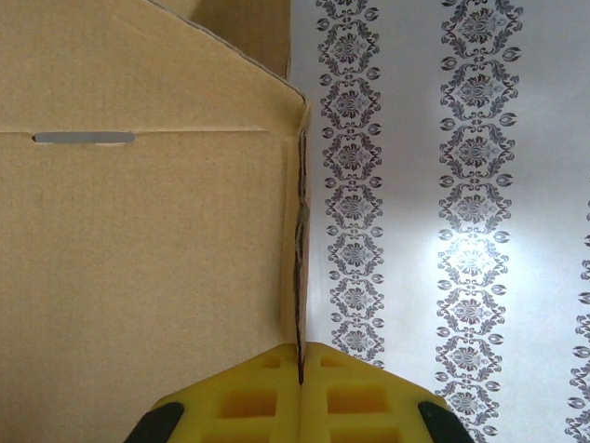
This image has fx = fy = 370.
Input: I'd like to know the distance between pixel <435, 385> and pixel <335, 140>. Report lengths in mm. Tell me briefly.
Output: Just about 324 millimetres.
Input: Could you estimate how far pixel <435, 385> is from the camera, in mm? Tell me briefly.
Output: Estimated at 446 millimetres.
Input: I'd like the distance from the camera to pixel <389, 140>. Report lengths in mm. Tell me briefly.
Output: It's 409 millimetres away.
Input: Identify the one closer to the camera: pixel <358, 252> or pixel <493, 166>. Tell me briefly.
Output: Pixel <493, 166> is closer.
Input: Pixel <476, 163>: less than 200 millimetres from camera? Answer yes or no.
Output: no
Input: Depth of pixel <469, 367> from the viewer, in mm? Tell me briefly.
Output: Its depth is about 424 millimetres.
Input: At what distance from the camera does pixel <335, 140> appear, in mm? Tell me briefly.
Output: It's about 434 millimetres away.
